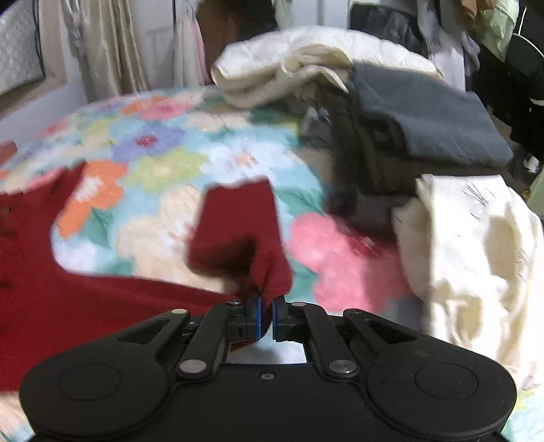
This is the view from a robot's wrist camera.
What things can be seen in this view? Clothes, patterned bedding, cream fabric, black gripper
the depth at the dark grey folded garment at (425, 118)? 23.4 cm
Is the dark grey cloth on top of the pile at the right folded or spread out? Folded
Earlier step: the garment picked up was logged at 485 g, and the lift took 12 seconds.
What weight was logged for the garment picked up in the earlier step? The garment was logged at 485 g.
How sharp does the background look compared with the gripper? Softer and blurrier
